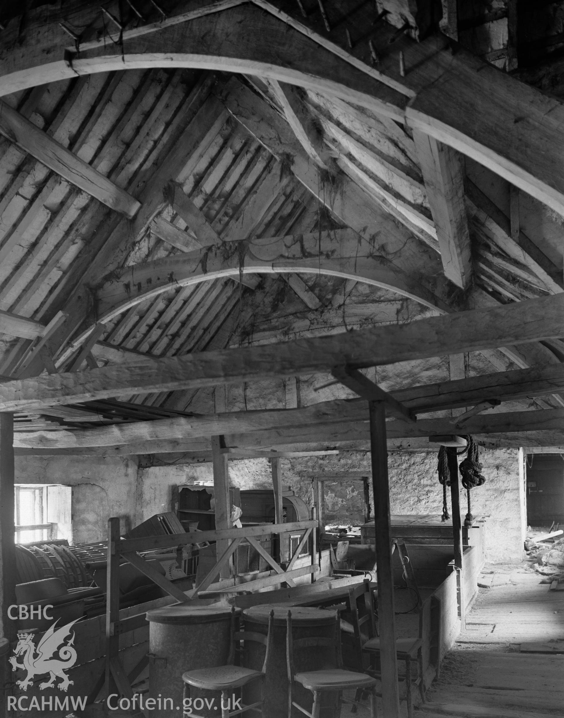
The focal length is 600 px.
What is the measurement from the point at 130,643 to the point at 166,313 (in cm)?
697

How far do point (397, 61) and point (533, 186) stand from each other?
32.7 inches

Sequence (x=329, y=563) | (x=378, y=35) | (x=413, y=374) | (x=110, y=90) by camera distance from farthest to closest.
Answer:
(x=413, y=374)
(x=329, y=563)
(x=110, y=90)
(x=378, y=35)

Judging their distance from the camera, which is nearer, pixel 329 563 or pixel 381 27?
pixel 381 27

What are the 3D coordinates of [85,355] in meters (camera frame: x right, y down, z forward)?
(-2.82, -0.05, 8.62)

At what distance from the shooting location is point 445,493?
876 cm

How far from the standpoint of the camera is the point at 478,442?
1059 cm

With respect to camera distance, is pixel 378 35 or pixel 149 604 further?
pixel 149 604

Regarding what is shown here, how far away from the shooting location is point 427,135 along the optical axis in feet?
9.62

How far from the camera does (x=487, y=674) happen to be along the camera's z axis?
614cm

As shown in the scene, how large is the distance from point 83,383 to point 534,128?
3065 millimetres

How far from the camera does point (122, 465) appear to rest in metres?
14.0

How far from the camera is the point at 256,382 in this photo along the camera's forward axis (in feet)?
45.6

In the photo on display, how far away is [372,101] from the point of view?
8.96 feet

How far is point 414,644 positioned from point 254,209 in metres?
6.81

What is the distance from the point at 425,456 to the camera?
1280 centimetres

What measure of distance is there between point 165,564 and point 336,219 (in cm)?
636

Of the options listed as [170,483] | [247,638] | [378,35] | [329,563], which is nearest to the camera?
[378,35]

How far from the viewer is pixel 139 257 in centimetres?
943

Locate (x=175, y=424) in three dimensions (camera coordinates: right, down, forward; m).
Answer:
(-1.17, 0.72, 6.57)

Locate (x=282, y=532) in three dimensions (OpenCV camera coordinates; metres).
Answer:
(0.00, 2.40, 8.32)

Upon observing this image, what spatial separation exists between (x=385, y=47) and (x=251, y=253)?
4.63 metres
